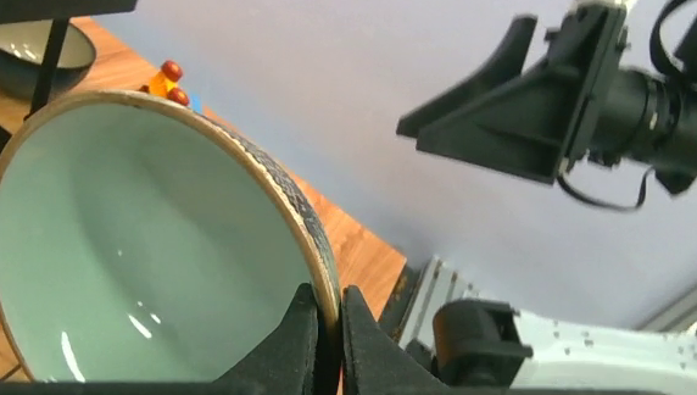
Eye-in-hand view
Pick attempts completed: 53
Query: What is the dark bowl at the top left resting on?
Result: The dark bowl is on the wooden table.
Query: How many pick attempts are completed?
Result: 53 pick attempts
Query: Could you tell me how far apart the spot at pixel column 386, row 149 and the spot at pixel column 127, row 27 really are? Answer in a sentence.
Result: The segment joining the spot at pixel column 386, row 149 and the spot at pixel column 127, row 27 has a length of 45.3cm.
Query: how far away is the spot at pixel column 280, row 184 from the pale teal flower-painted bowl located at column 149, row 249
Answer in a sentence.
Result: Measured in 3D, the distance from the pale teal flower-painted bowl located at column 149, row 249 to the spot at pixel column 280, row 184 is 7.8cm.
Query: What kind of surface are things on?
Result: A wooden tabletop
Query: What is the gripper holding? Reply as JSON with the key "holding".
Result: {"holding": "pale teal bowl"}
